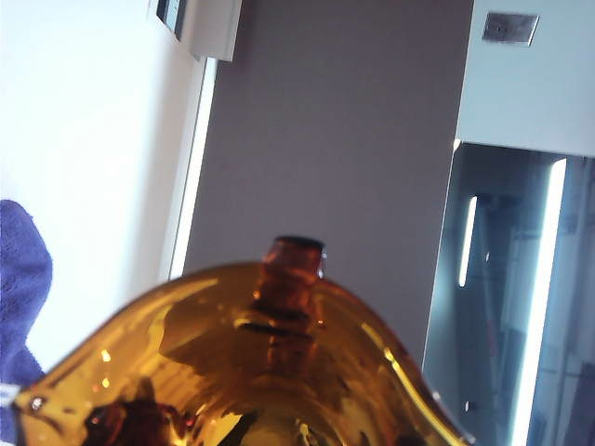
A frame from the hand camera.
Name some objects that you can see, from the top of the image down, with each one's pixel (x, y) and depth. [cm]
metal wall plate: [519, 29], 191.8 cm
blue towel: [25, 261], 28.2 cm

